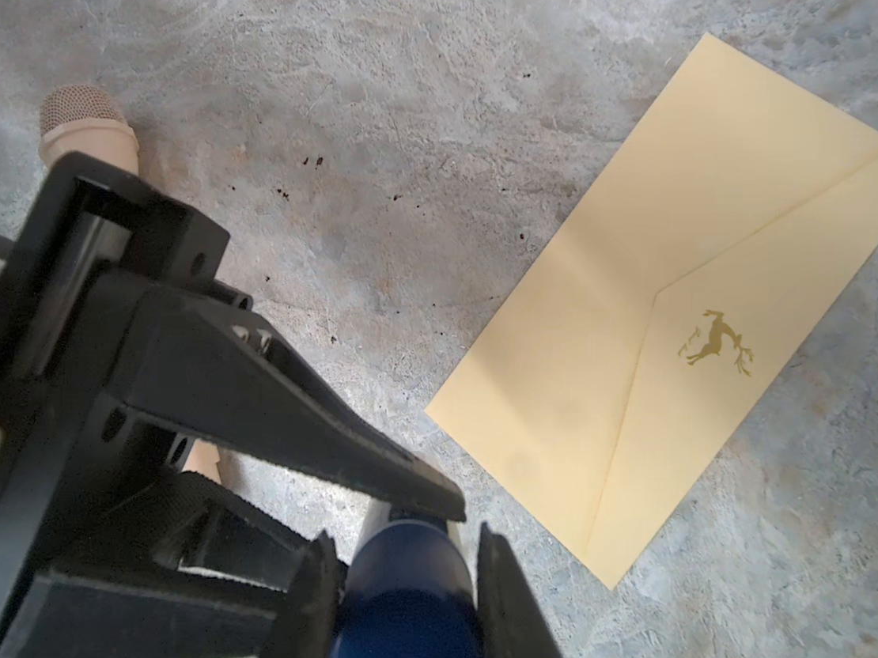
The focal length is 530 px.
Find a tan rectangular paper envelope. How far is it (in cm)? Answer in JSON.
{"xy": [747, 198], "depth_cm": 24.1}
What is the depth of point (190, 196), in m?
0.32
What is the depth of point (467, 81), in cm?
28.6
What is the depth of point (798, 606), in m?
0.22
